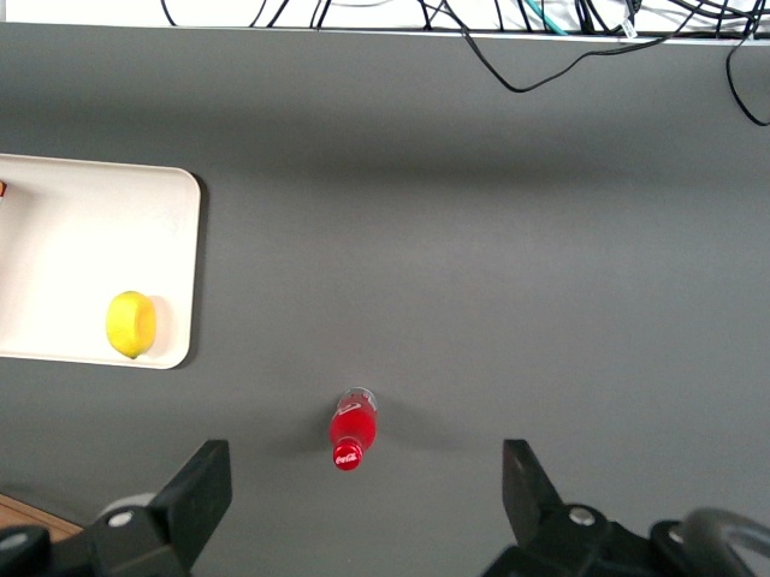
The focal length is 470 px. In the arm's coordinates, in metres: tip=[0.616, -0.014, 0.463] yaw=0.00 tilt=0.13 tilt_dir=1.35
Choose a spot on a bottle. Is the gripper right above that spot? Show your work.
Bottle: at (354, 421)
Spot straight below the gripper: (376, 329)
Offset right in the picture: about -0.024 m
Offset up in the picture: about -0.089 m
Picture right, in the arm's axes = (cos(yaw), sin(yaw)) = (cos(0.00), sin(0.00)) = (1.000, 0.000)
Picture up, in the arm's axes = (-sin(yaw), cos(yaw)) = (0.000, 1.000)
Move = offset right * picture right + offset up * picture up = -0.024 * (1.000, 0.000) + (-0.089) * (0.000, 1.000) = (-0.024, -0.089) m
Goal = tip + move = (0.616, -0.014) + (-0.024, -0.089) = (0.592, -0.103) m
Distance to move = sqrt((-0.024)^2 + (-0.089)^2) = 0.092 m
Lined up (within 0.02 m)? 0.092 >= 0.02, so no
